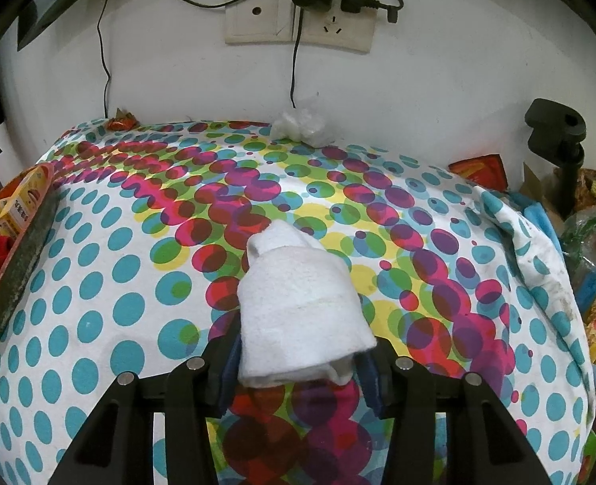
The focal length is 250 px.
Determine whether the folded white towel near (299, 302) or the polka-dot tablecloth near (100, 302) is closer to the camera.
folded white towel
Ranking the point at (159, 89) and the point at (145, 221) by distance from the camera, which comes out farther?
point at (159, 89)
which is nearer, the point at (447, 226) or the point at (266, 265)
point at (266, 265)
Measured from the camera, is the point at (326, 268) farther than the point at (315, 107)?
No.
